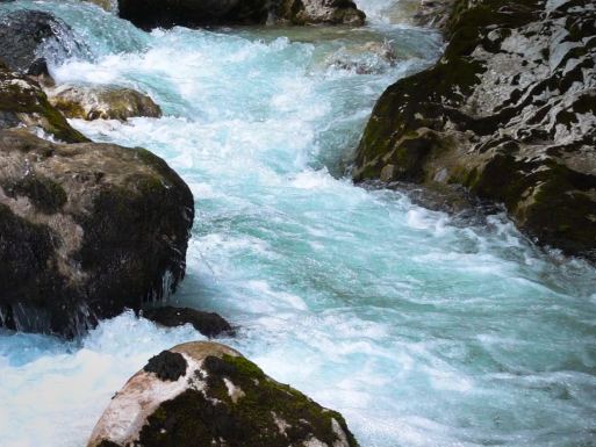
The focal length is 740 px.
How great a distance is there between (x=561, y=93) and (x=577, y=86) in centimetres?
20

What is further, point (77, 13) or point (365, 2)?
point (365, 2)

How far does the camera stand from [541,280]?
744cm

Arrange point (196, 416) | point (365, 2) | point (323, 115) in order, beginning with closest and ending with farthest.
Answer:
point (196, 416) → point (323, 115) → point (365, 2)

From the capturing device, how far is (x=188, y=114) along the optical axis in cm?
1234

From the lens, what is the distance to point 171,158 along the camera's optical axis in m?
10.3

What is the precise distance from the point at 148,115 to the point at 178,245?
20.0 ft

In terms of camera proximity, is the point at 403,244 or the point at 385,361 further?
the point at 403,244

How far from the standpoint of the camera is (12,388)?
16.6ft

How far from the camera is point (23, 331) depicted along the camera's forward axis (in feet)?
18.5

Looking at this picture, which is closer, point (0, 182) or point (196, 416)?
point (196, 416)

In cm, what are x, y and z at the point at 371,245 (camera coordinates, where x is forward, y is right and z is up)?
(818, 81, -24)

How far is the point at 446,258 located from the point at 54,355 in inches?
167

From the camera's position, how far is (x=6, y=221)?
213 inches

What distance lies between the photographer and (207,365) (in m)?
4.10

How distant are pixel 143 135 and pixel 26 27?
15.4 ft

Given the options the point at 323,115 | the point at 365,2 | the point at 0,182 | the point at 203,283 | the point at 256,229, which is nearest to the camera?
the point at 0,182

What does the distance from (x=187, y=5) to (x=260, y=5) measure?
219 cm

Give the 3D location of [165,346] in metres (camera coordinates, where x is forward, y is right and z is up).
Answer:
(5.54, -1.00, -0.93)

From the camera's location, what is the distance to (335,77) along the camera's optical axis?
46.7 feet

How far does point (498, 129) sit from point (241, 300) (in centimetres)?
443

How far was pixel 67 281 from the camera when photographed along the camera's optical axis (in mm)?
5512

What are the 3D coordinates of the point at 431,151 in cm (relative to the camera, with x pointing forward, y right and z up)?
(954, 171, 92)
